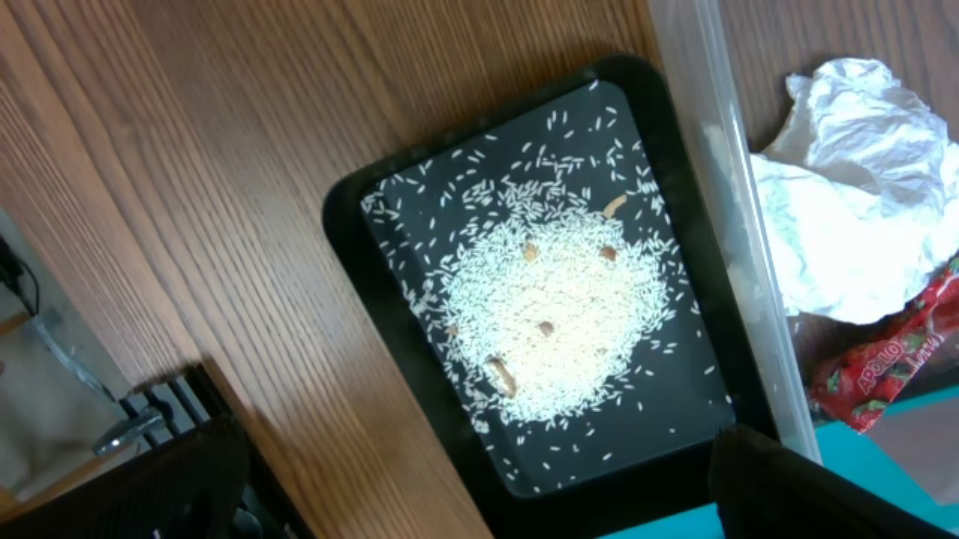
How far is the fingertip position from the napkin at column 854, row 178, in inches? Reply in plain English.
9.1 inches in a straight line.
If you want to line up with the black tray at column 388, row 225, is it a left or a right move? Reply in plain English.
Confirmed: left.
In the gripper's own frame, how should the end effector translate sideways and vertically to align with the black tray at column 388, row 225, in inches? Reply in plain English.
Shift 2.2 inches left and 1.3 inches down.
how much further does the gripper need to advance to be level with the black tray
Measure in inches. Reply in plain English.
About 8.2 inches, forward only.
